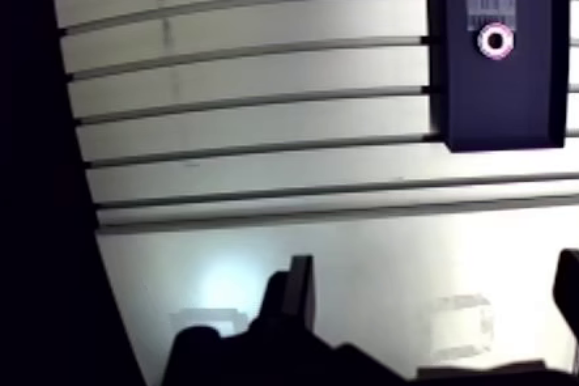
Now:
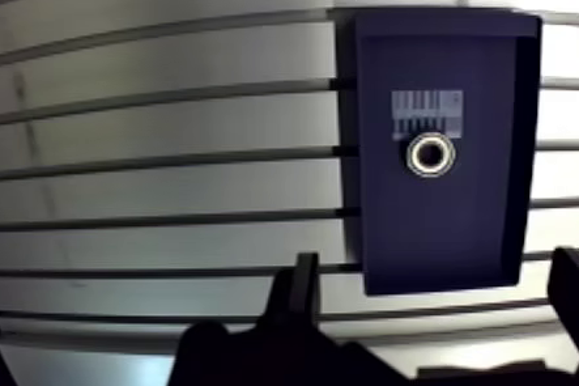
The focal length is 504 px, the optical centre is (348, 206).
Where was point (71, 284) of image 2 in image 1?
[184, 165]
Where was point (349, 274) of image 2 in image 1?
[432, 143]
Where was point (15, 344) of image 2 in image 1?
[114, 235]
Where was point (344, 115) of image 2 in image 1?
[431, 12]
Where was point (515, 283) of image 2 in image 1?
[562, 146]
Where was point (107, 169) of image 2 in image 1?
[235, 56]
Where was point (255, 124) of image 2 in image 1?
[364, 18]
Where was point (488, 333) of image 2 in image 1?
[540, 201]
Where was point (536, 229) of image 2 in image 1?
[574, 110]
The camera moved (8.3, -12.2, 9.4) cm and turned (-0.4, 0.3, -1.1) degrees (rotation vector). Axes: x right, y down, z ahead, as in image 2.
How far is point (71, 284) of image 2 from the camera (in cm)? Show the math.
In image 1: (184, 165)
Lens distortion: too large to triangulate
Depth by eye ≈ 41.0 cm
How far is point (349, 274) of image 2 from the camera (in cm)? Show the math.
In image 1: (432, 143)
Lens distortion: small
With the camera's turn undone = (432, 143) rotated by (0.4, -0.3, 1.1) degrees = (431, 141)
Parallax in y = 141 - 274 = -133 px
Pixels from centre = 141 - 206 = -65 px
Depth = (focal length × move down - pixels from centre × move ahead) / parallax = (504 × (-12.2) - (-65) × 9.4) / (-133) = (-6148.8 - (-611)) / (-133) = -5537.8 / (-133) = 41.6 cm
